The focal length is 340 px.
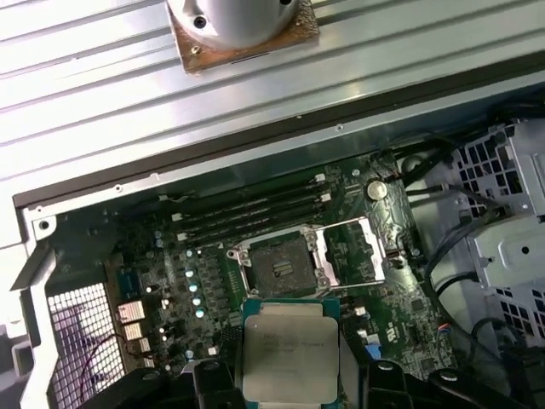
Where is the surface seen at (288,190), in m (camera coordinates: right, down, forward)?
(0.018, -0.018, 0.348)

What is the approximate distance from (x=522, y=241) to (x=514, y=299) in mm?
91

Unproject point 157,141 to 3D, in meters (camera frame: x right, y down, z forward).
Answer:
(-0.127, -0.074, 0.379)

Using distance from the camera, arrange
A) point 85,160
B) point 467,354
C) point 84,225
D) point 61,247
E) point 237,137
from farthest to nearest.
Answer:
point 85,160 > point 467,354 > point 84,225 > point 61,247 > point 237,137

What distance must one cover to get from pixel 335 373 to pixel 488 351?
0.250 meters

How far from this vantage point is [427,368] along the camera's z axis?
1.099 ft

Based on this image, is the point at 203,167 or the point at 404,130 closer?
the point at 203,167

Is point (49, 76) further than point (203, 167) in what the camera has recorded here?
Yes

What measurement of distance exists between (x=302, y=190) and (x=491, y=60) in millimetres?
263

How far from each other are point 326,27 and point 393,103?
0.766 ft

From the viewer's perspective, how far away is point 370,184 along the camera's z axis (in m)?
0.343

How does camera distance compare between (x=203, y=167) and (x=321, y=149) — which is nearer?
(x=203, y=167)

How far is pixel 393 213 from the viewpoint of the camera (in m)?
0.347

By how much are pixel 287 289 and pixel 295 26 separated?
28.5 centimetres

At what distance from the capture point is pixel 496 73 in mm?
200

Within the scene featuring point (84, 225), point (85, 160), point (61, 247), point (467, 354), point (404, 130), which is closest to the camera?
point (61, 247)

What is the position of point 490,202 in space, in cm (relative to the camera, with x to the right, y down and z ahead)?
(20.1, -0.5, 30.6)

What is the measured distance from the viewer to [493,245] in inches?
10.30

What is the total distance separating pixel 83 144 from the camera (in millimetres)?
380

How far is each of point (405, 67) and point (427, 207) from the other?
16.0cm

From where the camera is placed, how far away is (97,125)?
15.01 inches

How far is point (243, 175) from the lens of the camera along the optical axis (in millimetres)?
303

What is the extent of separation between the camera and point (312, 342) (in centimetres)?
15.0
